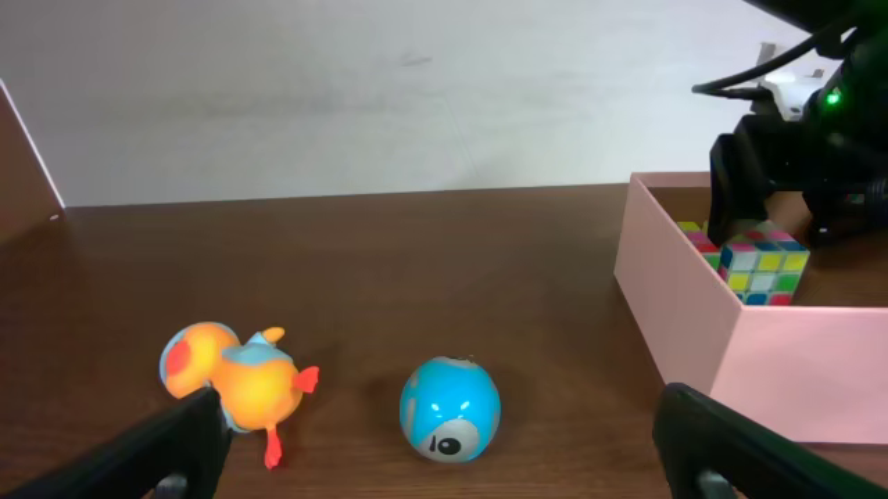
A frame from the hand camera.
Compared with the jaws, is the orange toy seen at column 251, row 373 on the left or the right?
left
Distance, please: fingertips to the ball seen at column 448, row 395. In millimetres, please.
approx. 155 millimetres
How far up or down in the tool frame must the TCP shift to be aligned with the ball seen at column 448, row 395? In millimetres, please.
106 millimetres down
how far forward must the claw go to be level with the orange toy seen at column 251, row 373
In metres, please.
approx. 0.141 metres
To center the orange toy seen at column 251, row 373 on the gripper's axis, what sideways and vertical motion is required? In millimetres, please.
117 millimetres left / 115 millimetres down
